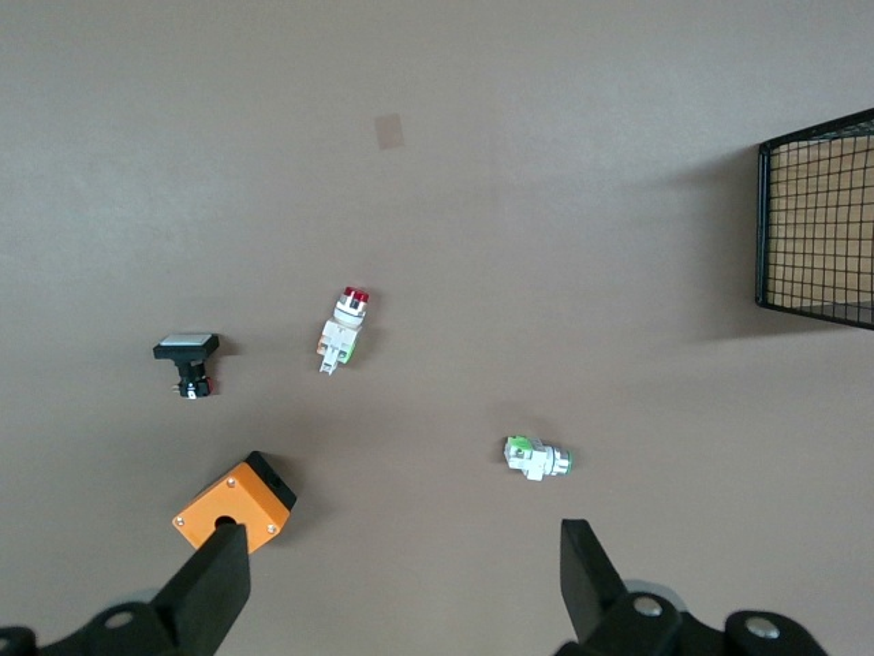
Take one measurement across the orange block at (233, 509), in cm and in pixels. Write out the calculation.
Physical size ~ 7.4 cm
Endpoints: (212, 483), (263, 544)
Size in pixels = sqrt((263 - 212)**2 + (544 - 483)**2) = 80 px
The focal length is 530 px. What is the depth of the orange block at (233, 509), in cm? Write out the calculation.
Depth = focal length * physical size / size in pixels = 530 * 7.4 / 80 = 49.0 cm
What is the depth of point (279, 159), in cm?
49.3
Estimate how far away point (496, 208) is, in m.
0.504
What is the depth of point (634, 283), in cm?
51.9
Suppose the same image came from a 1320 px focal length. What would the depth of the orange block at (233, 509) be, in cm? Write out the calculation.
Depth = focal length * physical size / size in pixels = 1320 * 7.4 / 80 = 122.1 cm
